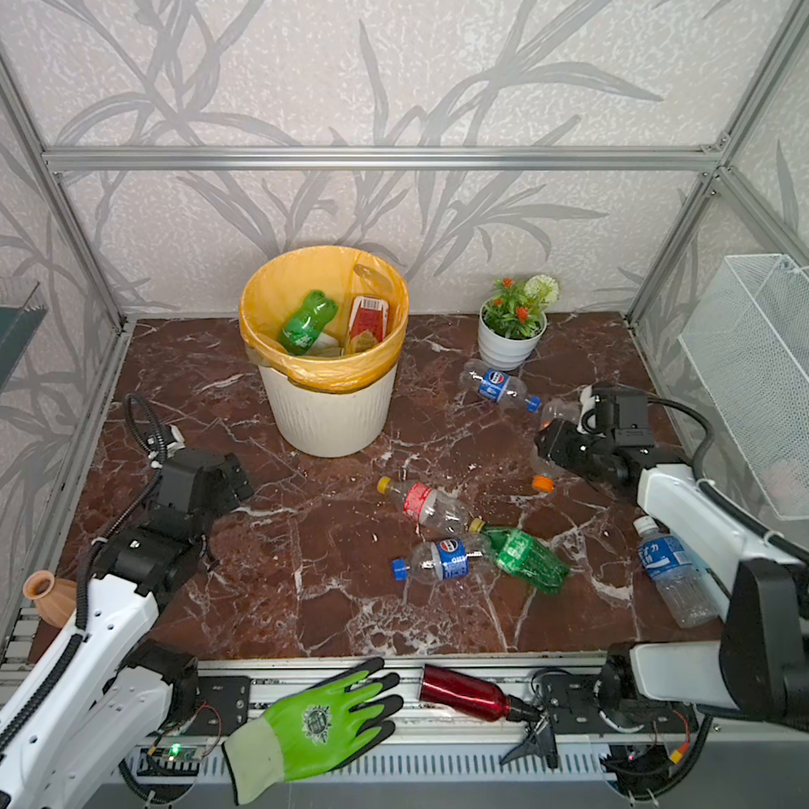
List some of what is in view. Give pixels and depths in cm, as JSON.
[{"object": "green sprite bottle", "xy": [526, 556], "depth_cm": 86.7}, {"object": "white ribbed trash bin", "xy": [314, 423], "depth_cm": 90.4}, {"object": "black clamp", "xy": [541, 741], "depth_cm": 71.0}, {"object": "green work glove", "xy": [340, 714], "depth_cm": 73.1}, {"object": "red spray bottle", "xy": [444, 688], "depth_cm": 72.6}, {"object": "potted artificial plant", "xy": [513, 322], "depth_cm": 103.6}]
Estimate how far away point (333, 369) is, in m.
0.777
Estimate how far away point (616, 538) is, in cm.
91.2
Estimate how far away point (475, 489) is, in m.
0.967
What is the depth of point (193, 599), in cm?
84.6
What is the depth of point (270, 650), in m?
0.802
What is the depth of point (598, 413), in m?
0.740
